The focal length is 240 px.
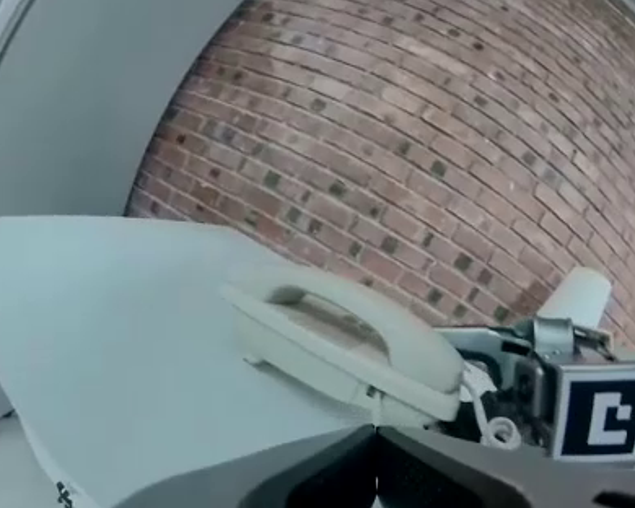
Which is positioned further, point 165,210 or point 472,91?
point 165,210

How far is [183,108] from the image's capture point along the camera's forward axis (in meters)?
0.74

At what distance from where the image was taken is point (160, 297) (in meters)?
0.26

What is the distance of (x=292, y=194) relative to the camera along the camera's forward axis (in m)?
0.66

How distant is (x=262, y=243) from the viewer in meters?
0.69

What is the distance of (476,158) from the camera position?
54.8cm

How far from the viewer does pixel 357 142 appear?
62.0 centimetres

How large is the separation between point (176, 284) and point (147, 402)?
182mm

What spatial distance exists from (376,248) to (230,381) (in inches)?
19.54

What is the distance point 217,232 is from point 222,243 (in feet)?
0.26

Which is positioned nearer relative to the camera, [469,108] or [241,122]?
[469,108]

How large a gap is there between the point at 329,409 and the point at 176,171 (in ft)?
2.67

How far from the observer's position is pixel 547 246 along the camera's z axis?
49.9cm

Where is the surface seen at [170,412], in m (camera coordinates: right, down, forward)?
(-0.106, 0.100, 0.138)

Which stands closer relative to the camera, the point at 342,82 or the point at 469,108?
the point at 469,108

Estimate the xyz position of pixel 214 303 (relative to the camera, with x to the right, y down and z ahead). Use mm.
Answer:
(-129, 57, 299)

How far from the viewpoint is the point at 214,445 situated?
0.13 m
